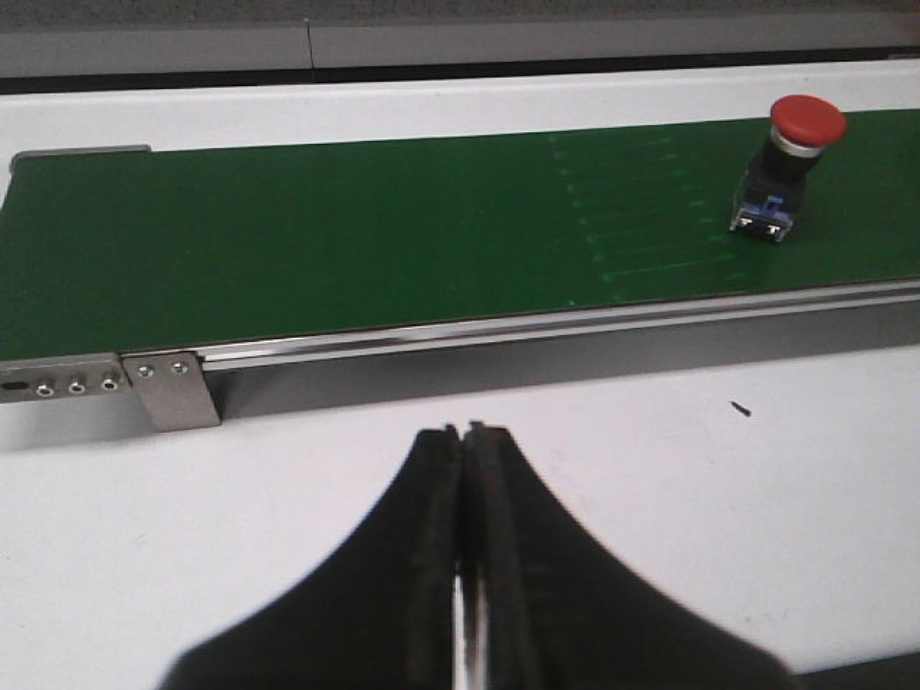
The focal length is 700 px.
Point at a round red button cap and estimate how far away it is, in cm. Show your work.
Location: (810, 121)
Edges: (772, 121), (845, 121)
Size in the image = 845 − 772 = 73 px
True size ≈ 3.6 cm
Distance from the camera = focal length × true size / size in the image = 700 × 3.6 / 73 = 34.5 cm
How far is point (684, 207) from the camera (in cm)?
42.3
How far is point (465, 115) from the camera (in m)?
0.574
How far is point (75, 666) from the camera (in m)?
0.313
